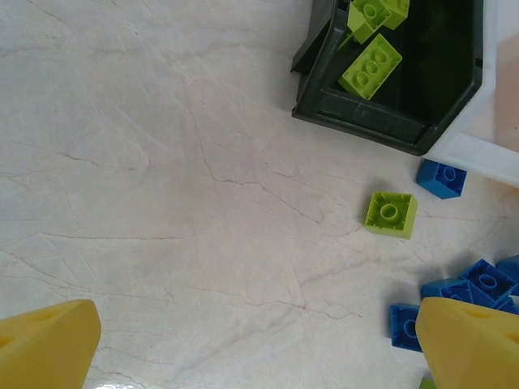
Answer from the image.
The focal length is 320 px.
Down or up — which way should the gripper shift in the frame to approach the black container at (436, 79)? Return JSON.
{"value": "up"}

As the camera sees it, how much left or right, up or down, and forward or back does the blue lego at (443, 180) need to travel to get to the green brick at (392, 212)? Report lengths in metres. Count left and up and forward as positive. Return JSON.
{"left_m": 0.055, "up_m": -0.027, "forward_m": -0.020}

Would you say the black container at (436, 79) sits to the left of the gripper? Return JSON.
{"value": false}

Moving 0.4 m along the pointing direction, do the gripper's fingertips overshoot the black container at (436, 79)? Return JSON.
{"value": true}

